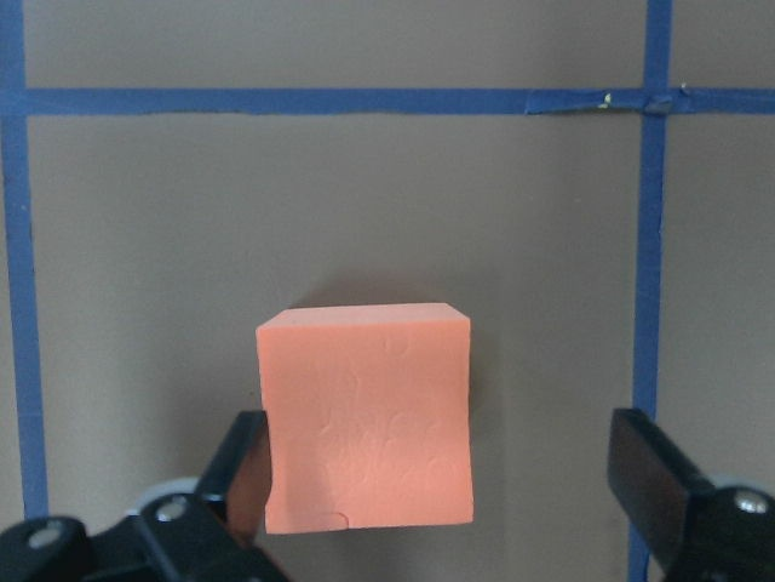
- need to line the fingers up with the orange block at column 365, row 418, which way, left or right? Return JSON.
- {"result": "left"}
